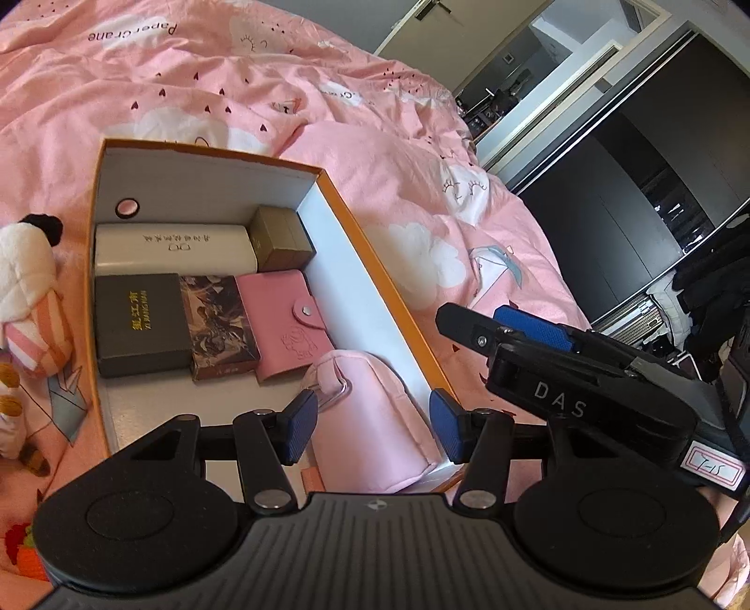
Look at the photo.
**Where would you grab the black box seen at (140,323), its right or left side, to pull it in toward the middle of the image?**
Right.

**Measuring x from the photo's centre, increasing to the right, is the black box seen at (140,323)'s horizontal error negative or positive?**
Negative.

**If I add a logo on one half, which half keeps it off the part of the white case seen at (173,248), right or left?**
Right.

